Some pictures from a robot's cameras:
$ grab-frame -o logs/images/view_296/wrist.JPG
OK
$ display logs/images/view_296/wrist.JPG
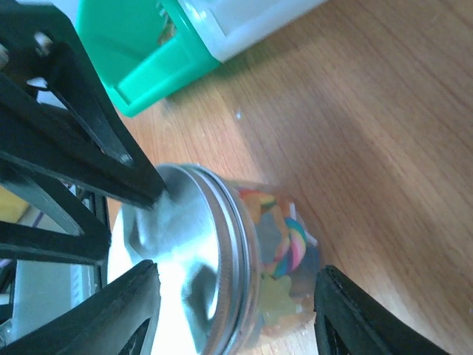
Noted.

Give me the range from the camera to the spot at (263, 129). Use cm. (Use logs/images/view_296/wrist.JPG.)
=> 17.7
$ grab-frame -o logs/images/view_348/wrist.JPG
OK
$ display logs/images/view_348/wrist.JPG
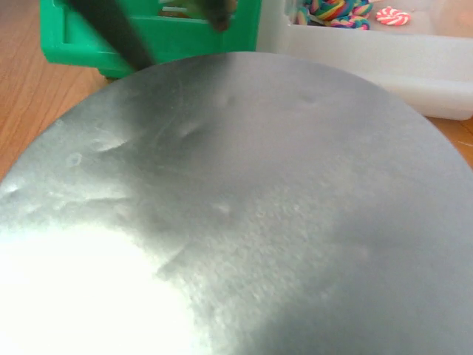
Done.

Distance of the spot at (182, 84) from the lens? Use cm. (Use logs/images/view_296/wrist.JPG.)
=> 20.6
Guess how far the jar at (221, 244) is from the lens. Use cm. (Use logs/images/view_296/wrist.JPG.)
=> 9.2
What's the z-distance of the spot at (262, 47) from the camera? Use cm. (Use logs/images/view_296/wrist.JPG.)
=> 18.9
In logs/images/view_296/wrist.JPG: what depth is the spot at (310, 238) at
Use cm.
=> 13.6
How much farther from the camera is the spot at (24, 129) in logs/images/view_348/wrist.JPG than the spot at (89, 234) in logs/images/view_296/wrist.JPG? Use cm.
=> 3.6
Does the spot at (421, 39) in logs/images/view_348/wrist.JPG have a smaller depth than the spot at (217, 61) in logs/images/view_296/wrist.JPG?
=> yes
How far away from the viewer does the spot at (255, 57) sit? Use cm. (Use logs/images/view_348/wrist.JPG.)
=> 7.2
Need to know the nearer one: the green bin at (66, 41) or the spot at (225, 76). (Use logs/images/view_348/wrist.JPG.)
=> spot at (225, 76)
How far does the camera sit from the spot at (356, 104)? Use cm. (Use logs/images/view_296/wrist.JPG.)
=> 13.7
